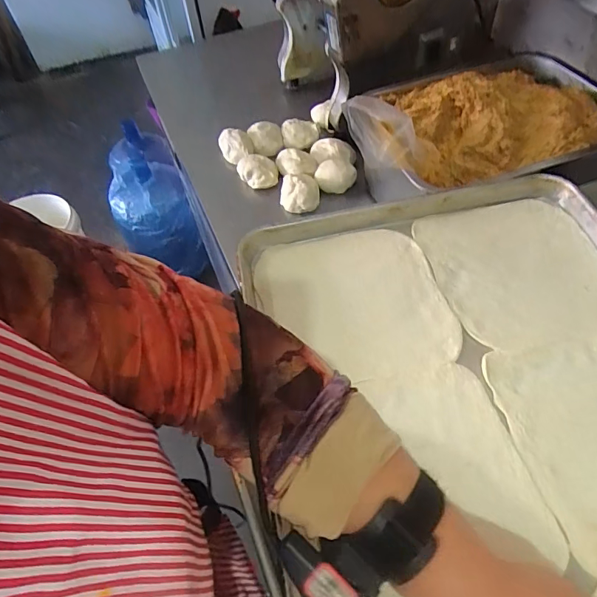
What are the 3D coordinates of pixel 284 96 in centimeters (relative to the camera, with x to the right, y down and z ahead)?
(-3.4, -49.7, 110.6)

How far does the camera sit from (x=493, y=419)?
395mm

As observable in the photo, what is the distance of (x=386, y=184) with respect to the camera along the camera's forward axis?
0.757 metres

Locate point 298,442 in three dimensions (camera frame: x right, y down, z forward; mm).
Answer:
(0, 79, 249)

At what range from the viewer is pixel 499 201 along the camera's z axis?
0.559 meters

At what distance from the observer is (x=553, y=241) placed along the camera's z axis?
514mm

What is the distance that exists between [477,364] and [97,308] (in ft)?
1.135

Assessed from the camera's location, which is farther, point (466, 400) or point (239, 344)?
point (466, 400)

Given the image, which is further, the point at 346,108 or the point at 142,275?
the point at 346,108

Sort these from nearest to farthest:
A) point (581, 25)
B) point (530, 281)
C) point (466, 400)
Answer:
point (466, 400), point (530, 281), point (581, 25)

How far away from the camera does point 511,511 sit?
35.3 centimetres

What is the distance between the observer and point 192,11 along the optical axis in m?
1.450

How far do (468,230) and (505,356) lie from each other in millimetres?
168

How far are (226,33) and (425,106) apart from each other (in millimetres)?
770

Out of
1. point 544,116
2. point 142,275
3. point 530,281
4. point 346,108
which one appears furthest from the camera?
point 544,116

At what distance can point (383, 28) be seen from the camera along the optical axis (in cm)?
83.1

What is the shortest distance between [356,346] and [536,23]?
1024mm

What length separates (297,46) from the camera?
3.138 ft

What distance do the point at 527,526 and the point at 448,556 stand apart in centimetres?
14.5

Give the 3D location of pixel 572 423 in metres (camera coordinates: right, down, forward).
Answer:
(0.237, 0.108, 0.389)

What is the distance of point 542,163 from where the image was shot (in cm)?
57.6

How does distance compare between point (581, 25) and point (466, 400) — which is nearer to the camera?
point (466, 400)

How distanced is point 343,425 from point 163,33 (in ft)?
7.574
